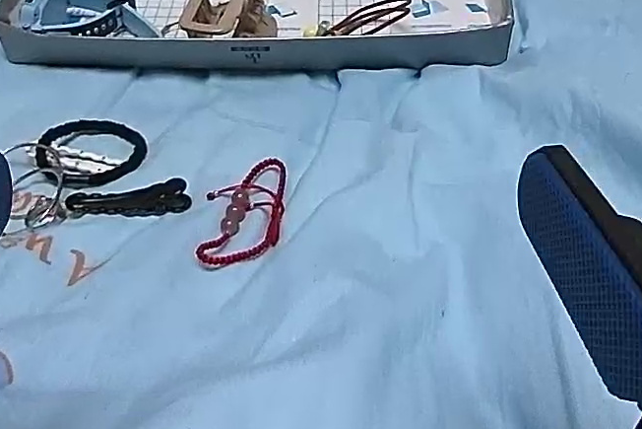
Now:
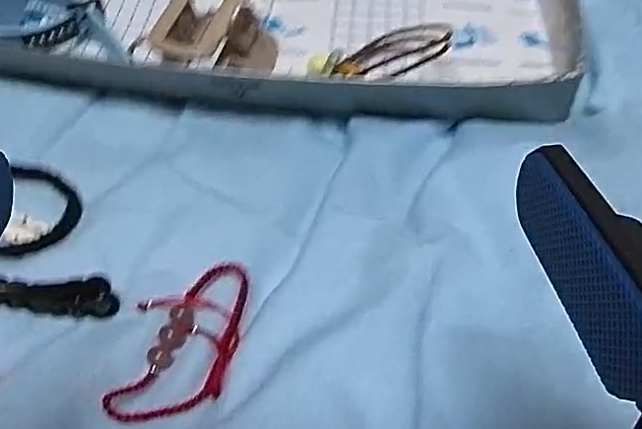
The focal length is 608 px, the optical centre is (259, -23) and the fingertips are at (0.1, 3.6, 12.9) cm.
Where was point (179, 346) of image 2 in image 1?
[242, 218]
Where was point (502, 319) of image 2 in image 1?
[468, 175]
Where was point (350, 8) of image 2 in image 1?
out of view
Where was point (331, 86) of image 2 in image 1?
[324, 43]
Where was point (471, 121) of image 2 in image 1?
[432, 66]
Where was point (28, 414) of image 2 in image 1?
[137, 276]
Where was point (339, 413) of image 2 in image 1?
[360, 236]
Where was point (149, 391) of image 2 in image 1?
[227, 244]
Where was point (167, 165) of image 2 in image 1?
[208, 109]
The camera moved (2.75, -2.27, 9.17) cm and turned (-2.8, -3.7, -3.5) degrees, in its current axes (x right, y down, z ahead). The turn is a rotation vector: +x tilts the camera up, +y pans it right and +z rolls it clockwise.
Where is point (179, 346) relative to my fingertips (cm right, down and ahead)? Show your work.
In image 1: (242, 218)
Lens distortion: too large to triangulate
Estimated depth ≈ 16.0 cm
Right of the camera ≈ -2.5 cm
Down from the camera ≈ 11.3 cm
Offset = (right, down, depth) − fingertips = (-2.5, 11.3, 16.0) − (0.1, 3.6, 12.9) = (-2.6, 7.7, 3.1) cm
Between the fingers? no
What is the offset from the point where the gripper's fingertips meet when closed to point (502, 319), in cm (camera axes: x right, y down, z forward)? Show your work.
In image 1: (468, 175)
Lens distortion: too large to triangulate
Estimated depth ≈ 14.9 cm
Right of the camera ≈ 7.2 cm
Down from the camera ≈ 10.1 cm
Offset = (right, down, depth) − fingertips = (7.2, 10.1, 14.9) − (0.1, 3.6, 12.9) = (7.1, 6.5, 2.0) cm
Between the fingers? no
